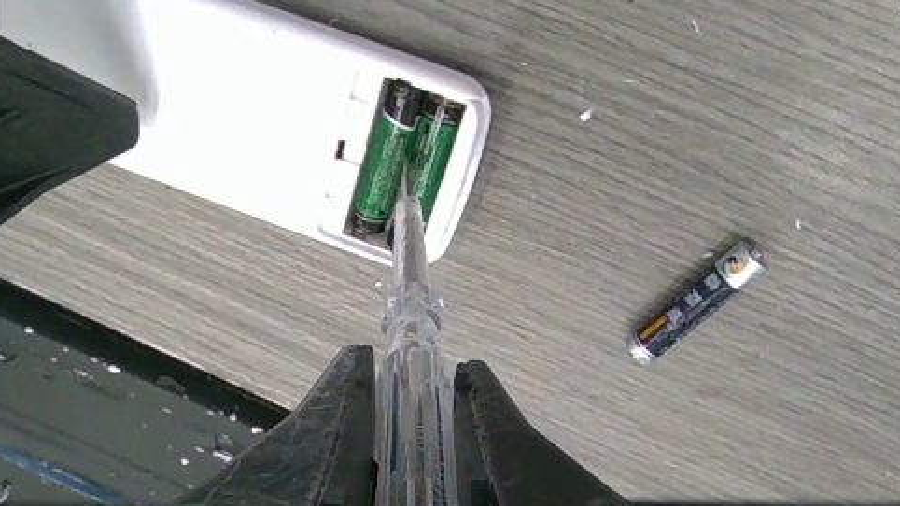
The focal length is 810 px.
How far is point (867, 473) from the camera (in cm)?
23.1
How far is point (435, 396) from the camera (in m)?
0.129
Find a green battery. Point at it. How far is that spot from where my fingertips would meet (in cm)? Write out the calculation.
Where the fingertips would meet: at (415, 378), depth ≈ 14.9 cm
Green battery: at (391, 142), depth ≈ 20.6 cm
Ahead = object depth - fingertip depth = 20.6 - 14.9 = 5.7 cm
Right of the fingertips ≈ -0.7 cm
Down from the fingertips ≈ -5.4 cm
Straight-line distance = √(ahead² + right² + down²) = √(5.7² + (-0.7)² + (-5.4)²) = 7.9 cm
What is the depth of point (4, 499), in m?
0.313
